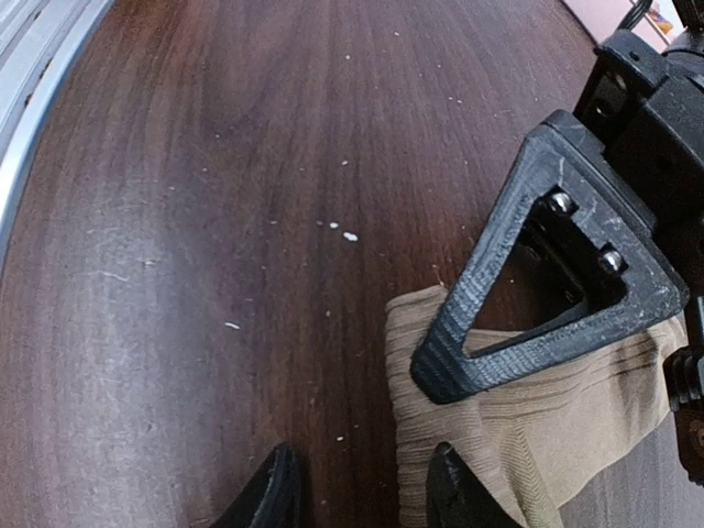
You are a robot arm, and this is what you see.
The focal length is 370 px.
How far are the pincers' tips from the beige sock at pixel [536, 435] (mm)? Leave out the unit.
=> 77
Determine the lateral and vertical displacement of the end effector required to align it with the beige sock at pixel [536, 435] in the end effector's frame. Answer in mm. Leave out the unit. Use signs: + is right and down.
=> 69, 26
